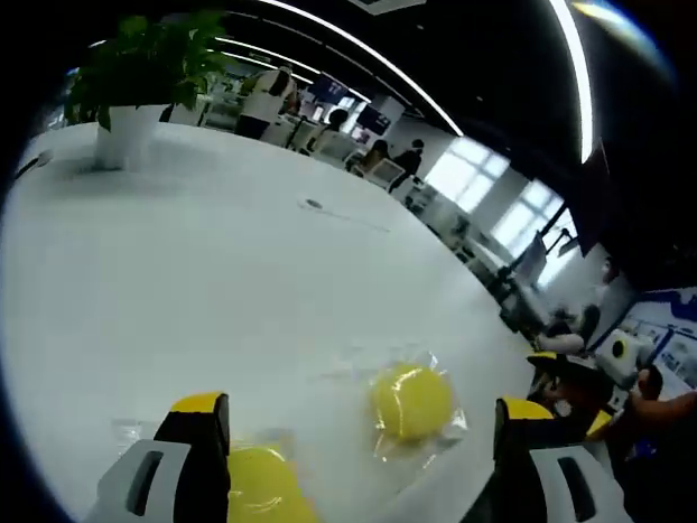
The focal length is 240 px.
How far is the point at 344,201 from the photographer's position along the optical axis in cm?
68.3

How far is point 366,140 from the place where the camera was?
3.475 m

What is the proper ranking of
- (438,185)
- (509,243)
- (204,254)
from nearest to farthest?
(204,254), (509,243), (438,185)

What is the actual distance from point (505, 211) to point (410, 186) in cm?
199.4

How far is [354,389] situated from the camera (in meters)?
0.205

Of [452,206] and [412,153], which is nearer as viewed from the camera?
[412,153]

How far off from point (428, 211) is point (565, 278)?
304.8cm

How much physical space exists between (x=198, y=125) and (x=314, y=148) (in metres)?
1.502

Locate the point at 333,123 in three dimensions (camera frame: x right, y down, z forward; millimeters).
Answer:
(-196, -1620, 2435)

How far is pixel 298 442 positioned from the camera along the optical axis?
5.40 inches

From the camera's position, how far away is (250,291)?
0.780 feet

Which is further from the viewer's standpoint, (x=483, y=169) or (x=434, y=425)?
(x=483, y=169)

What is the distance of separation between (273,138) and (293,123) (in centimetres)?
39.3

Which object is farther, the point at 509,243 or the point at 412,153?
the point at 509,243

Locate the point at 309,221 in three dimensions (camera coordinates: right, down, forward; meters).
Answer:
(-0.075, -0.078, 0.451)

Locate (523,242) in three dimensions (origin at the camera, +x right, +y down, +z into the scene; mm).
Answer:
(3265, -455, 3559)

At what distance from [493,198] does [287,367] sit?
511.2 centimetres

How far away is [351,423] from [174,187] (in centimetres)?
42.0

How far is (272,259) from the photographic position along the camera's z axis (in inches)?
11.84

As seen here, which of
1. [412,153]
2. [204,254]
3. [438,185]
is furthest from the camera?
[438,185]

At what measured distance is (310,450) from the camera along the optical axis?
135 millimetres

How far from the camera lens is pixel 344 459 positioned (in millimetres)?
139

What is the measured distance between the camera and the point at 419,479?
0.466 feet
